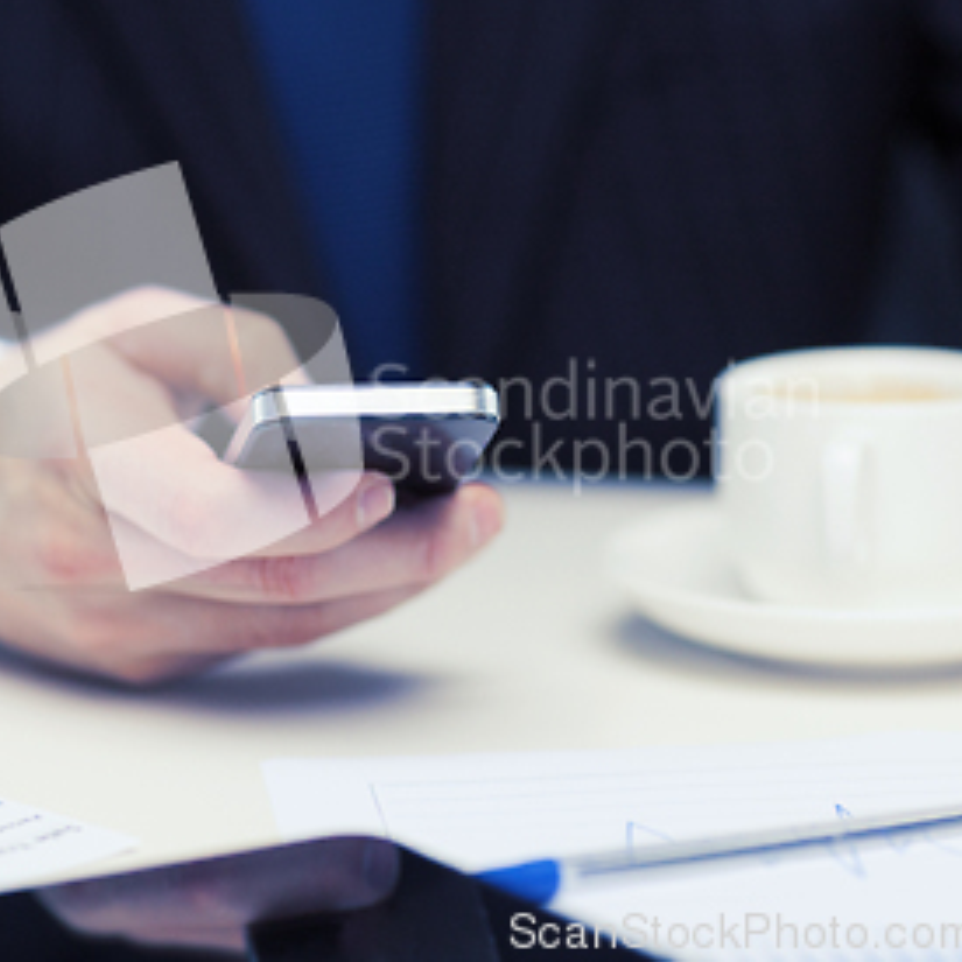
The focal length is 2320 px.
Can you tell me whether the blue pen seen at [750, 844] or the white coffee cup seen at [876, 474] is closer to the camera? The blue pen.
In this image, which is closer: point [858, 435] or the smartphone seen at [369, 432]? The smartphone seen at [369, 432].
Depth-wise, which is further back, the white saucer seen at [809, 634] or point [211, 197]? Point [211, 197].
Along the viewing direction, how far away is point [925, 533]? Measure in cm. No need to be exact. Roughly 64 cm.
